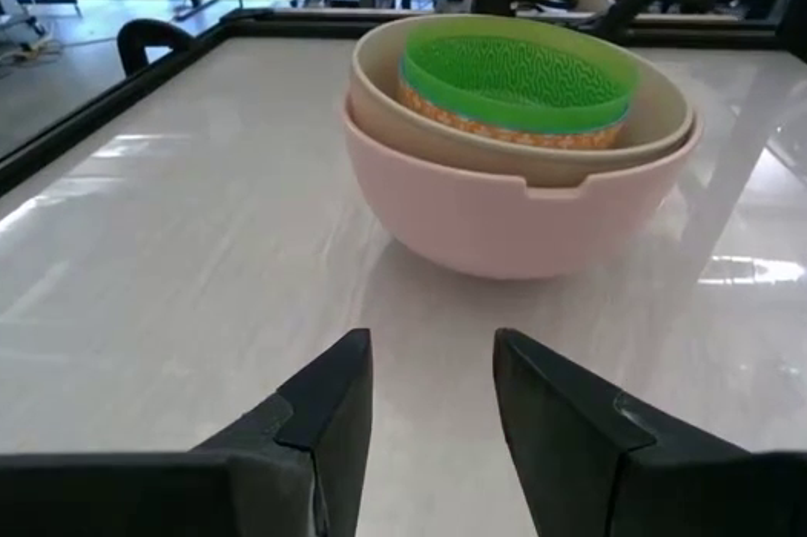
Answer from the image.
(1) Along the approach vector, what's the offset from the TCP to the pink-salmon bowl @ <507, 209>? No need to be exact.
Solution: About 10 cm.
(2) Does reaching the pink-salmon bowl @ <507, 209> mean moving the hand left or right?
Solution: Going by the photo, right.
